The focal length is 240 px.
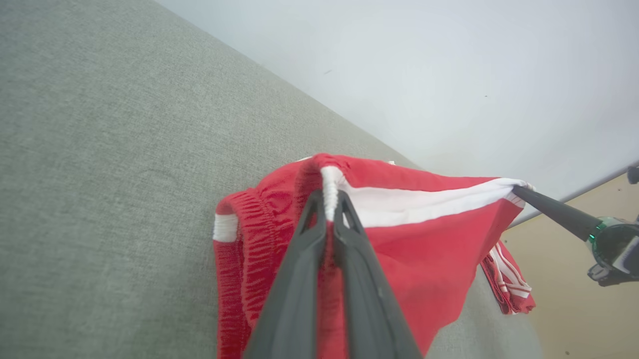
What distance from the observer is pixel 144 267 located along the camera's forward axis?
0.396 feet

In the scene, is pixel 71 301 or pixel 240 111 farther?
pixel 240 111

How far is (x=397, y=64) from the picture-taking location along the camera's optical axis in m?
0.536

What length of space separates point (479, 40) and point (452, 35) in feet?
0.230

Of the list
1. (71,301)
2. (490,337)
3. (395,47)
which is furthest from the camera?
(395,47)

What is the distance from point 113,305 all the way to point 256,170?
0.126 meters

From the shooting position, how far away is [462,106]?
0.643 m

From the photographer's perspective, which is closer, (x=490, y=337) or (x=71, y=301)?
(x=71, y=301)

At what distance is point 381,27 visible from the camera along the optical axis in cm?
47.5

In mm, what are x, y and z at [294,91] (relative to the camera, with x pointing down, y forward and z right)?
(-144, 351, -39)

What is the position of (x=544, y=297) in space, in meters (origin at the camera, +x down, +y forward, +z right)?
(0.484, 1.016, 0.998)

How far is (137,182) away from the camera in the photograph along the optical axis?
0.138 m

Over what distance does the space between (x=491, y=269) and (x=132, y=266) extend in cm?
50.5

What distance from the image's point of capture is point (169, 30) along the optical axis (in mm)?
240

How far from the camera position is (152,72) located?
18.9cm

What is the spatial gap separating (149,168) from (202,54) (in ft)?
0.553

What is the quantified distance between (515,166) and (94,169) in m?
1.141

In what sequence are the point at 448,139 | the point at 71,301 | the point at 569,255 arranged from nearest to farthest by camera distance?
1. the point at 71,301
2. the point at 448,139
3. the point at 569,255

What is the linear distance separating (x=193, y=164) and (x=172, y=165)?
1.4 cm

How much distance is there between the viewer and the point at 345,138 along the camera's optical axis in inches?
13.90

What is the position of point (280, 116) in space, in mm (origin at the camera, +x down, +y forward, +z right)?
(-83, 272, -46)

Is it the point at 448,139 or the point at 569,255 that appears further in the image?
the point at 569,255

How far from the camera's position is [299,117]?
301 millimetres
